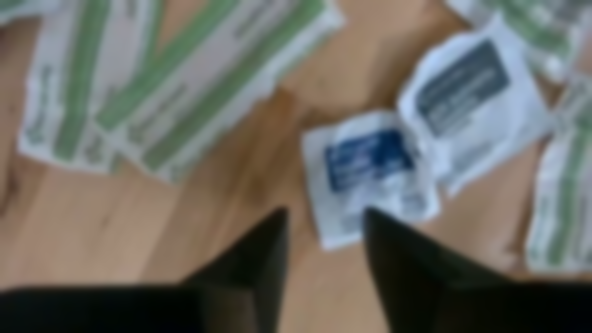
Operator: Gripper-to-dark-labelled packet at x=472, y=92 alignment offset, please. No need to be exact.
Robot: right: 5 cm / up: 4 cm
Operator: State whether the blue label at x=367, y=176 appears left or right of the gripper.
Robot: right
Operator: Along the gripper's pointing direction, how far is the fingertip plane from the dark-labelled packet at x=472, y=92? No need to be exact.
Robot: 2 cm
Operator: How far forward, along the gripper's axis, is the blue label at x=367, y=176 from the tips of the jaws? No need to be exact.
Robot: 1 cm
